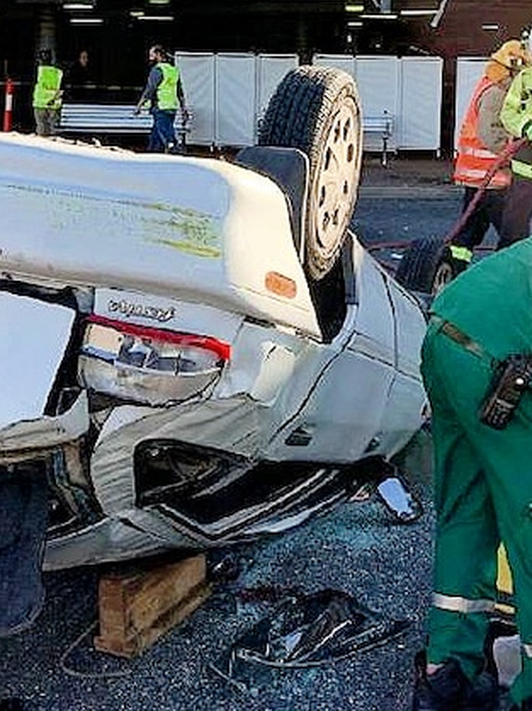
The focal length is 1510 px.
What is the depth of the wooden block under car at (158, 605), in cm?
402.7
